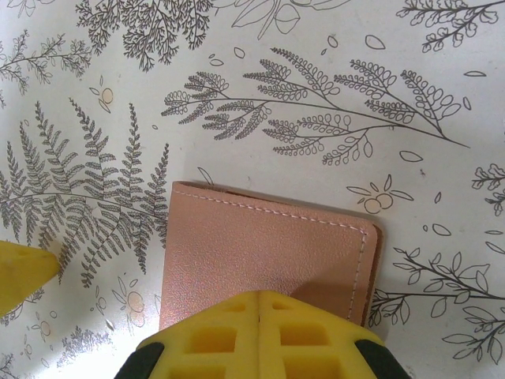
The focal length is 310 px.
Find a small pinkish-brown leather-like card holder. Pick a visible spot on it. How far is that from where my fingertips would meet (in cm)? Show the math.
Where the fingertips would meet: at (258, 306), depth ≈ 9.3 cm
Small pinkish-brown leather-like card holder: at (233, 242), depth ≈ 10.6 cm
Forward = object depth - fingertip depth = 10.6 - 9.3 = 1.3 cm
Right of the fingertips ≈ -0.8 cm
Down from the fingertips ≈ -1.7 cm
Straight-line distance = sqrt(forward^2 + right^2 + down^2) = sqrt(1.3^2 + (-0.8)^2 + (-1.7)^2) = 2.3 cm
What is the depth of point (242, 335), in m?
0.067
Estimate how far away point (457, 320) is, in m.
0.091
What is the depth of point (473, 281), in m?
0.088
